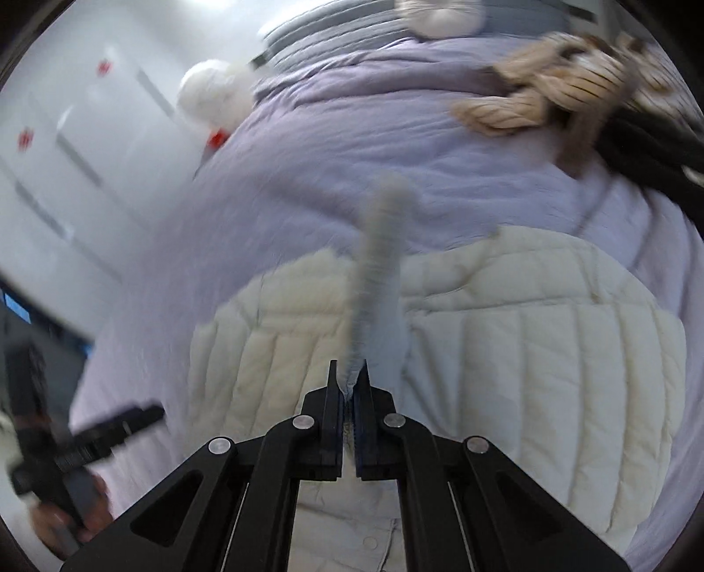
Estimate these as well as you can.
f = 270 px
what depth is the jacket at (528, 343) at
16.9cm.
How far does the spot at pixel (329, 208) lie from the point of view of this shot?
41.2cm.
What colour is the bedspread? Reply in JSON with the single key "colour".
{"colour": "lavender"}
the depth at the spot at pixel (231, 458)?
6.2cm.
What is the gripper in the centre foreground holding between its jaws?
Part of the white quilted garment
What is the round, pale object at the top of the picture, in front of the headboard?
A round cushion
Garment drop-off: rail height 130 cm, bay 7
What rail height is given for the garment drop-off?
The rail height is 130 cm.
